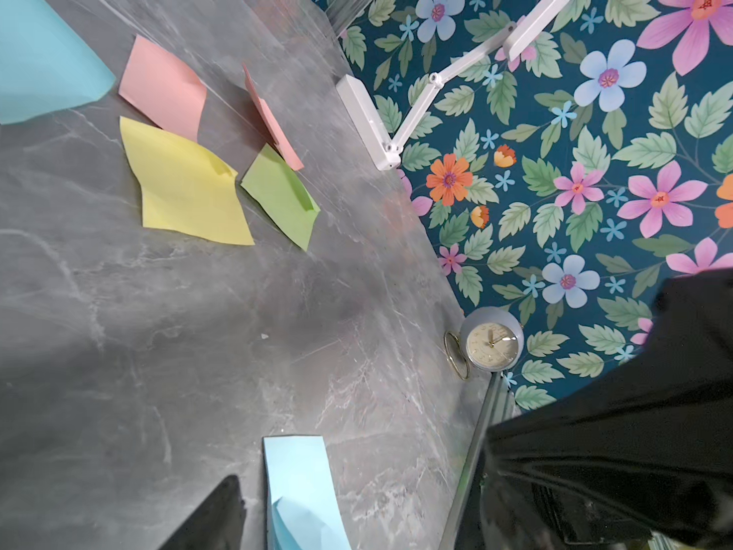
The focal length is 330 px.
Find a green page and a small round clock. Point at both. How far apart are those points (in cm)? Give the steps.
Green page: pixel (270, 181), depth: about 29.9 cm
Small round clock: pixel (489, 341), depth: about 47.8 cm
Offset across the image: about 30.3 cm
Depth offset = 47.8 - 29.9 = 17.9 cm
Distance = sqrt(offset across the image^2 + depth offset^2) = sqrt(30.3^2 + 17.9^2) = 35.2 cm
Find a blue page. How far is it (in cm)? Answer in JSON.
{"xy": [1, 48], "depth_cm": 16.7}
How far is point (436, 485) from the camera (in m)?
0.337
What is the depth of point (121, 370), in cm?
15.8
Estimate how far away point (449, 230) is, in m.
0.668
